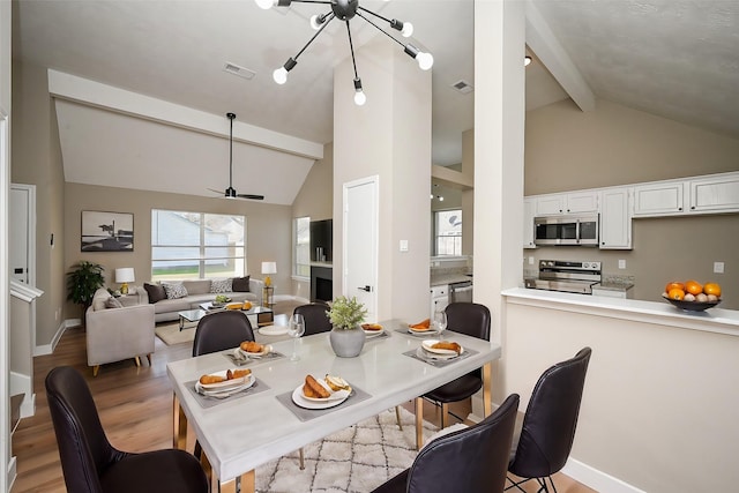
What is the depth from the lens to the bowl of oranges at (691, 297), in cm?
153.1
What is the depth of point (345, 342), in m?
1.731
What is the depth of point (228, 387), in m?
1.305
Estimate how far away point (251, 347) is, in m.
1.740
